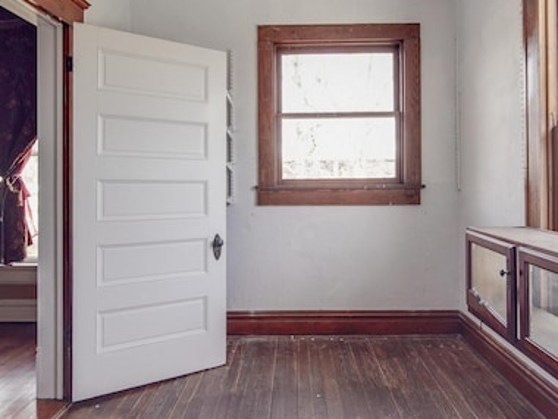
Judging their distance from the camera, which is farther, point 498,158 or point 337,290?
point 337,290

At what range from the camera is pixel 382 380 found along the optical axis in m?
2.57

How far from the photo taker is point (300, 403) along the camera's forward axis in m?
2.33

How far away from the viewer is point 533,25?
2098 mm

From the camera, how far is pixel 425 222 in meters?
3.20

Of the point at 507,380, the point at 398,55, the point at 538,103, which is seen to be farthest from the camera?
the point at 398,55

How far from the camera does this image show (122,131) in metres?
2.49

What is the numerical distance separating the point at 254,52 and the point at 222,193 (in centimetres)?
115

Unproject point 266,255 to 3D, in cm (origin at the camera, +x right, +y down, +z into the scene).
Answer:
(-9, 34, 328)

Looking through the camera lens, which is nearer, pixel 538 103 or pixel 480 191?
pixel 538 103

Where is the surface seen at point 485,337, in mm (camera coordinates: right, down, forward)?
(1334, 816, 2778)

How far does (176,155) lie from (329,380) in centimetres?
164

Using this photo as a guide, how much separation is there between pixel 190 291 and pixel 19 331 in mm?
1765

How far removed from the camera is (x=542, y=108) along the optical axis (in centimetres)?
208

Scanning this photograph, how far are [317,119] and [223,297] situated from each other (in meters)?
1.49

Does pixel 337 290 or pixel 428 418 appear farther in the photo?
pixel 337 290

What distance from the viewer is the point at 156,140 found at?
8.51ft

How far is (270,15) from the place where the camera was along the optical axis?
3146mm

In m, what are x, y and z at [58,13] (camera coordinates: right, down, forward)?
(-1.18, -1.05, 2.26)

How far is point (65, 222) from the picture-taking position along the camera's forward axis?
2.42m

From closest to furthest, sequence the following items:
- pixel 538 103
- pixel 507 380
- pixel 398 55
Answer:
pixel 538 103 < pixel 507 380 < pixel 398 55

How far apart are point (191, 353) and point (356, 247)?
53.9 inches

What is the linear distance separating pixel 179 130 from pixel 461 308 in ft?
7.82
